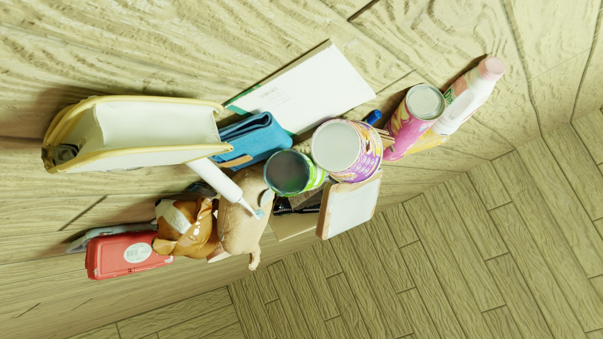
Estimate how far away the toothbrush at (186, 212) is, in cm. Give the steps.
Opposite edges: (155, 213), (217, 210)
Real size across the view: about 12.7 cm
Size in the image = sqrt((217 - 155)^2 + (213 - 210)^2) = 62 px
Focal length: about 430 px
Distance = focal length * real size / size in the image = 430 * 12.7 / 62 = 88.1 cm
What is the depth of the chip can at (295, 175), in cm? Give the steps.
Opposite edges: (263, 175), (327, 175)
Real size across the view: about 10.8 cm
Size in the image = 327 - 263 = 64 px
Distance = focal length * real size / size in the image = 430 * 10.8 / 64 = 72.6 cm
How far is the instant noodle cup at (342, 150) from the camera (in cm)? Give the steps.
Opposite edges: (310, 148), (384, 148)
Real size across the view: about 12.0 cm
Size in the image = 384 - 310 = 74 px
Distance = focal length * real size / size in the image = 430 * 12.0 / 74 = 69.7 cm
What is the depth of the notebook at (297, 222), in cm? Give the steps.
Opposite edges: (268, 219), (317, 219)
Real size across the view: about 12.0 cm
Size in the image = 317 - 268 = 49 px
Distance = focal length * real size / size in the image = 430 * 12.0 / 49 = 105.3 cm
